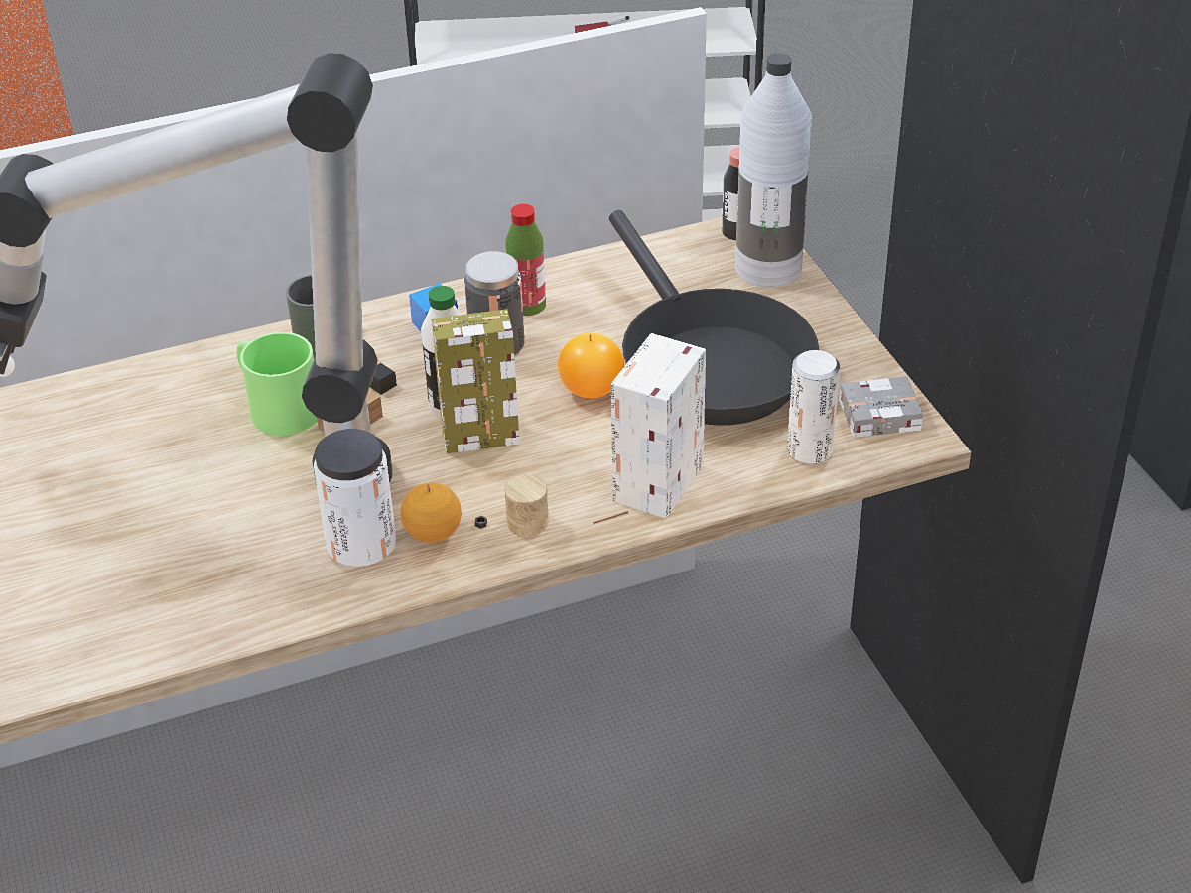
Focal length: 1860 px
The estimated width of the bottle near [773, 179] is 0.08 meters.
The box near [476, 380] and the bottle near [773, 179] are 0.48 meters apart.
The breadth of the box near [476, 380] is about 0.09 meters.
From the lens, the box near [476, 380] is about 2.13 meters away.
